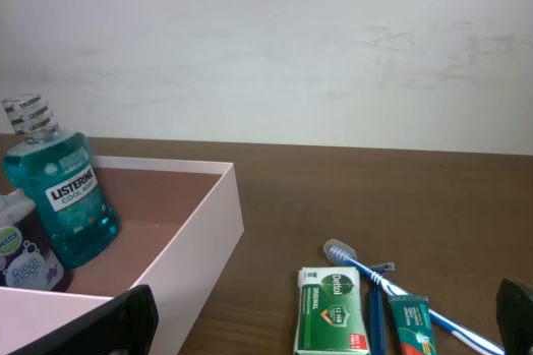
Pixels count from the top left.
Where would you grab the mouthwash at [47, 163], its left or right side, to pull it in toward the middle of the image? right
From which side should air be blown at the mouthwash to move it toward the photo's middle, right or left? left
